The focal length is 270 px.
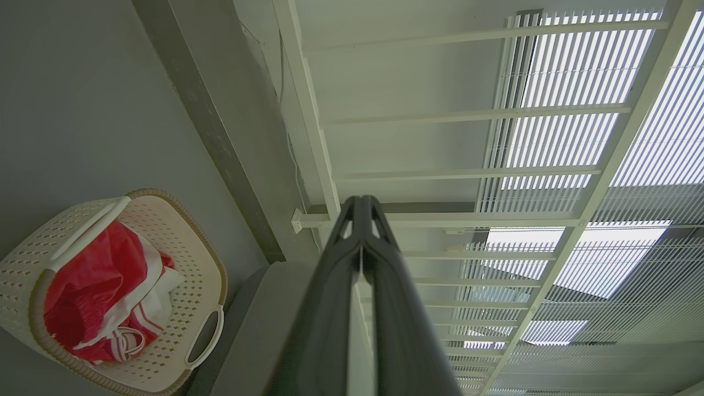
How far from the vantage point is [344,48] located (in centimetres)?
62.0

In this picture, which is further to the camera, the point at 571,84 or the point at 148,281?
the point at 571,84

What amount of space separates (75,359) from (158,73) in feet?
1.682

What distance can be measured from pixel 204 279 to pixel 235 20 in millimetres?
639

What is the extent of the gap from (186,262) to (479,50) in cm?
96.8

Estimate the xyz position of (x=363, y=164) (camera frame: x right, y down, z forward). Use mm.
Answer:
(51, -108, 1161)

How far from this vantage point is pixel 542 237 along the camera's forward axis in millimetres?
1097

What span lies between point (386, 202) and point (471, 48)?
2.288ft

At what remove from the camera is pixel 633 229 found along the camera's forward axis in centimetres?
109.2

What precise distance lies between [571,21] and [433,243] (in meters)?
0.909

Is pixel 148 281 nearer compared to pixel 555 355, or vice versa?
pixel 148 281

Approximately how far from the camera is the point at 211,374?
0.542 m

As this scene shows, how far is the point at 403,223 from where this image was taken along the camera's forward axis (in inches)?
38.22

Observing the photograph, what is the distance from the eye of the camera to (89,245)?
33.4 cm

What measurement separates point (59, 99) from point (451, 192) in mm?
1202

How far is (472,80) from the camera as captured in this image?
889 mm

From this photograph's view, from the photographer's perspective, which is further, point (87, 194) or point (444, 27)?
point (444, 27)

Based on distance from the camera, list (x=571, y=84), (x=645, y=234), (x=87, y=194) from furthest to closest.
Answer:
(x=645, y=234)
(x=571, y=84)
(x=87, y=194)

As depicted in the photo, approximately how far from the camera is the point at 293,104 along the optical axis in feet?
3.256

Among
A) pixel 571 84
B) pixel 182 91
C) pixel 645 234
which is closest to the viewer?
pixel 182 91

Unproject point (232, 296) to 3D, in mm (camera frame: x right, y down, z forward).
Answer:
(-332, 297, 747)

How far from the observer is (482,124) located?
983 mm

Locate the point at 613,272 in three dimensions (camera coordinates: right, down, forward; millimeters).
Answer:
(1274, 402, 1255)
